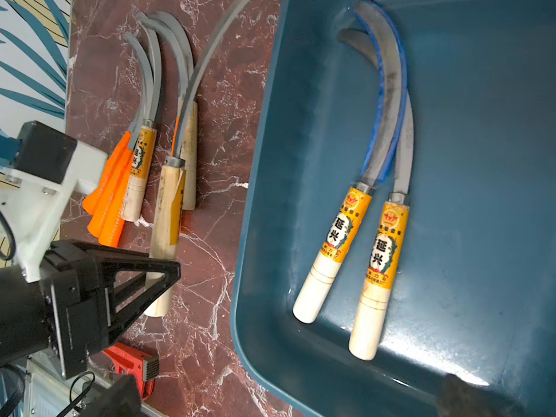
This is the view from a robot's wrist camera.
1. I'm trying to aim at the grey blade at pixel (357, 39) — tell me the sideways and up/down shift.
6.5 cm right and 10.3 cm up.
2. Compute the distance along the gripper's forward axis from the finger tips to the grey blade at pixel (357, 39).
26.2 cm more.
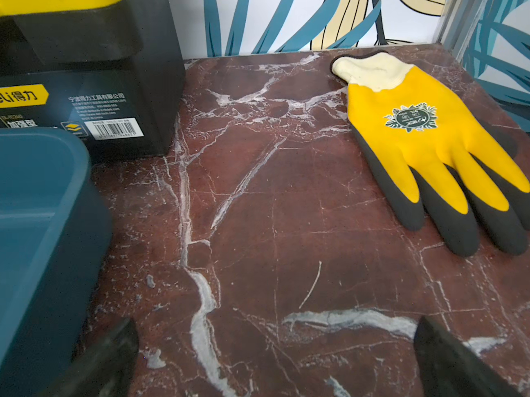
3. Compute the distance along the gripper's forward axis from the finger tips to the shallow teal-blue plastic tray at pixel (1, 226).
11.2 cm more.
